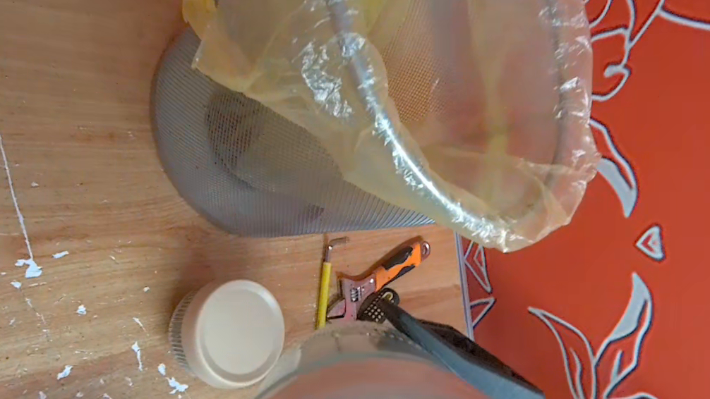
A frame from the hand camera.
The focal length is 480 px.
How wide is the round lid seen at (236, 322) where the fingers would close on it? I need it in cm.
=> 8.3 centimeters
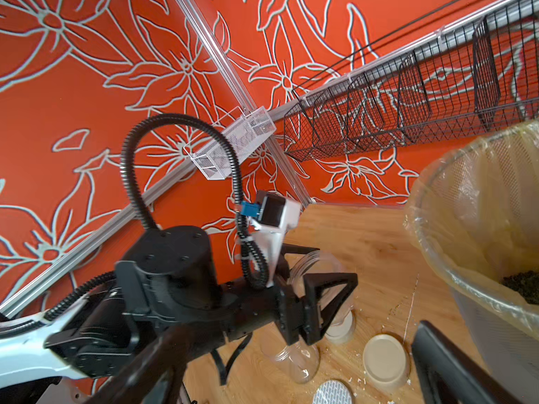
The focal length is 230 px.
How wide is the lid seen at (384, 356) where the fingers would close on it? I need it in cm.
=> 8.0 centimeters
